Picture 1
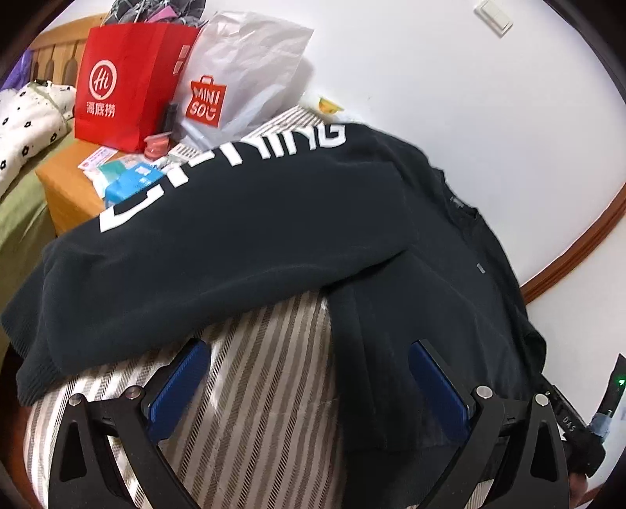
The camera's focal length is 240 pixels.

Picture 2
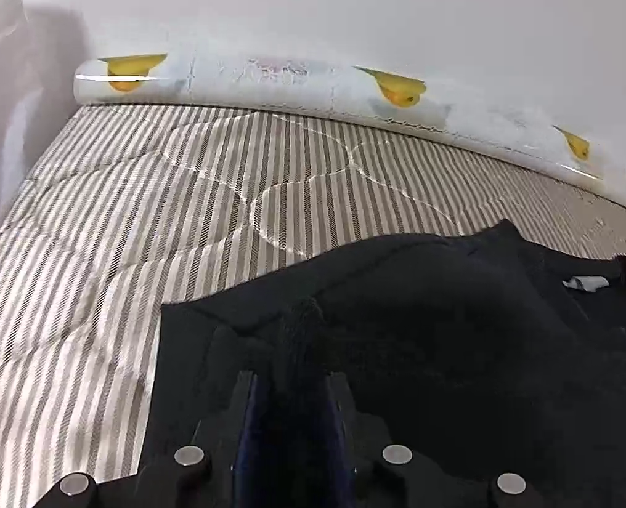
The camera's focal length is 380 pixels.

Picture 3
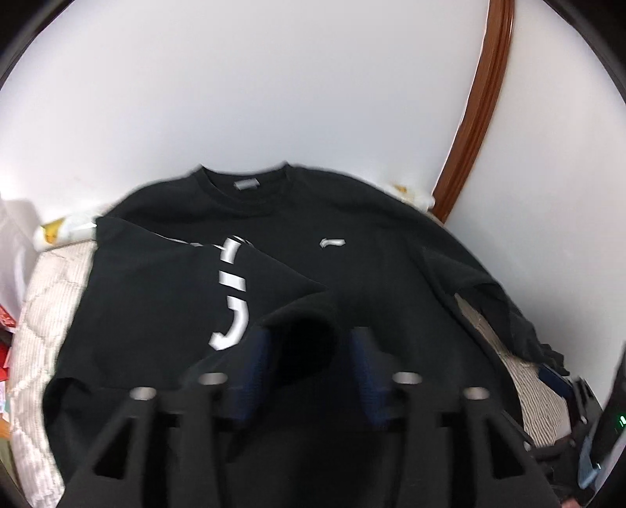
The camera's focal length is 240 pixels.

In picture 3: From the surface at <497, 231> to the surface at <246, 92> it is 0.646 m.
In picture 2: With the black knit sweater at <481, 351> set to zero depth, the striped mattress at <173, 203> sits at 0.055 m.
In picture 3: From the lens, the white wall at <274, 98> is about 0.316 m away.
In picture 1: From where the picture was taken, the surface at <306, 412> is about 0.132 m away.
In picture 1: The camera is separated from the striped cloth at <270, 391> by 0.129 m.
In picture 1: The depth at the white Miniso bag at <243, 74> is 0.291 m.
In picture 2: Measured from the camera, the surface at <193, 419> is 0.129 m away.
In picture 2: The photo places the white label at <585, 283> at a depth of 0.226 m.
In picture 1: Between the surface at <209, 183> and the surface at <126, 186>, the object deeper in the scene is the surface at <126, 186>.
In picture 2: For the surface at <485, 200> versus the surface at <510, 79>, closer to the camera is the surface at <485, 200>.
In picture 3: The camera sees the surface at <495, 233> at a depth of 0.477 m.
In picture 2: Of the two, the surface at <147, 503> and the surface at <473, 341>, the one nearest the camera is the surface at <147, 503>.
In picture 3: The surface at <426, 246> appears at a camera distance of 0.334 m.
